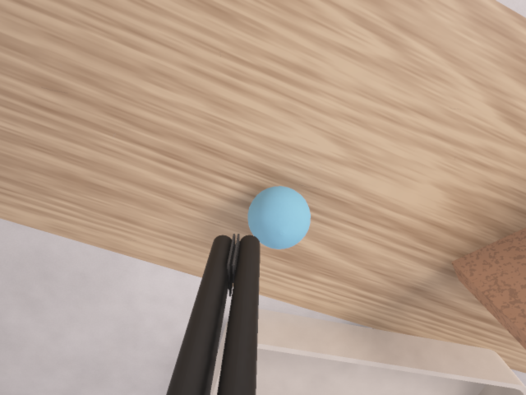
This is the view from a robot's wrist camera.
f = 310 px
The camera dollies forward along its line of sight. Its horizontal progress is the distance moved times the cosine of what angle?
66 degrees.
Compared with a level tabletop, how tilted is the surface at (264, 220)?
38 degrees.
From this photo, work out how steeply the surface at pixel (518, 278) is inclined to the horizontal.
90 degrees.
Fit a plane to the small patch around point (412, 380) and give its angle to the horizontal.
0 degrees.
